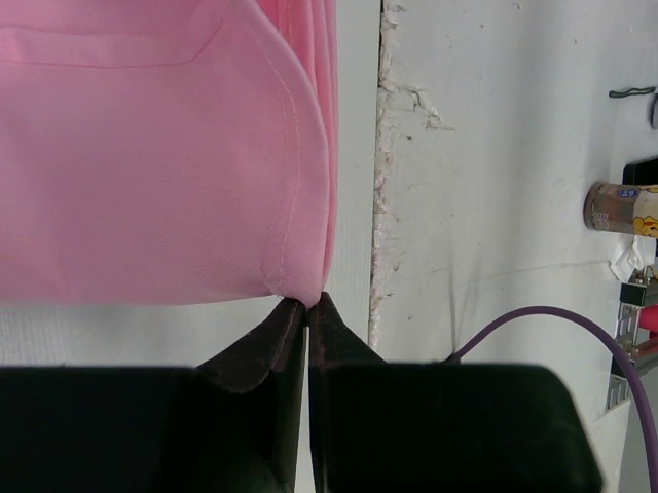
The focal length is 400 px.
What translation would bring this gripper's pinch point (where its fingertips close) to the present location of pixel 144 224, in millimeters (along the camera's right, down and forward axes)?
(-86, -31, 53)

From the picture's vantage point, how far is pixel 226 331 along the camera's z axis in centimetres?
27.3

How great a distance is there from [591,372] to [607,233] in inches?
8.36

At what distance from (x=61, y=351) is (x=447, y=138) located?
33.0 centimetres

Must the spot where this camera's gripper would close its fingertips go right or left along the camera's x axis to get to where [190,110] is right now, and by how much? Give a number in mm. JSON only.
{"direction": "left", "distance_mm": 65}

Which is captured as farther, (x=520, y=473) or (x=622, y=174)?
(x=622, y=174)

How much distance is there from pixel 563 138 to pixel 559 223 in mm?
100

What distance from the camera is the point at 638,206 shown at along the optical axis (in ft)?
1.530

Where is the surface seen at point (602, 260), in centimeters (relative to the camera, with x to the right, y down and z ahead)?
(39.3, 1.0, 56.2)

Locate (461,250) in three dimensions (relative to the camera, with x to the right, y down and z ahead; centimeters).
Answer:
(13.2, -0.3, 39.1)

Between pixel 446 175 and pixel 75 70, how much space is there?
0.288 meters

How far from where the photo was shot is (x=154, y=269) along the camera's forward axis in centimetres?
20.1

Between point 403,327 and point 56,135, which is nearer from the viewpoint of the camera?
point 56,135

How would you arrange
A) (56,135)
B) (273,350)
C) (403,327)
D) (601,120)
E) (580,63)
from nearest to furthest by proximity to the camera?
(273,350)
(56,135)
(403,327)
(580,63)
(601,120)

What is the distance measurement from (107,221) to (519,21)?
40.9 centimetres

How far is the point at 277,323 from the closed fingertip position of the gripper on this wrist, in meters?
0.039

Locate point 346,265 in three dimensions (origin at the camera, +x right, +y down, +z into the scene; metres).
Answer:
(0.017, 0.010, 0.319)

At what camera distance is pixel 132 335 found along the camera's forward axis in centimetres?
24.0

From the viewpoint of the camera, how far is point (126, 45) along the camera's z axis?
20.9 cm

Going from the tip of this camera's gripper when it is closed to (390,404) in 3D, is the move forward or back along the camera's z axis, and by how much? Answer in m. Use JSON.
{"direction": "back", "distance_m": 0.111}

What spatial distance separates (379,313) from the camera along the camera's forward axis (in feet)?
1.135

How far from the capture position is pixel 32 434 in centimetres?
3.1

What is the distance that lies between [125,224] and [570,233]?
50.8 centimetres

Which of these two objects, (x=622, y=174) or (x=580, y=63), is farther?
(x=622, y=174)

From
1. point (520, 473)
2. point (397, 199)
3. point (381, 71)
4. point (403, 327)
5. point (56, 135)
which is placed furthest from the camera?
point (403, 327)

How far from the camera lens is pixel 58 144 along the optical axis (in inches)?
7.89

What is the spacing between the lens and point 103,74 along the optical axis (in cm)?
20.6
